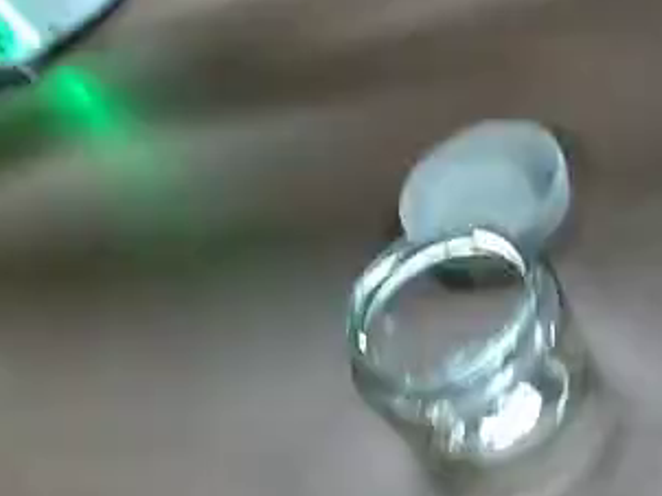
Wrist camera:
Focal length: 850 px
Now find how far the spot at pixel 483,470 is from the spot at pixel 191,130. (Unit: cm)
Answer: Estimated: 38.3cm.
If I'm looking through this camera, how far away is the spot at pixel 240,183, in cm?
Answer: About 55.4cm.
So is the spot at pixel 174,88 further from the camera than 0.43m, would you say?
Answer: Yep.
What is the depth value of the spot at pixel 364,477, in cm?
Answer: That's 35.2cm.
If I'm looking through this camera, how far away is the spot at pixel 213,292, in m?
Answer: It's 0.489m away.
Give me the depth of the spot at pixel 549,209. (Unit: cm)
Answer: 38.4cm from the camera.
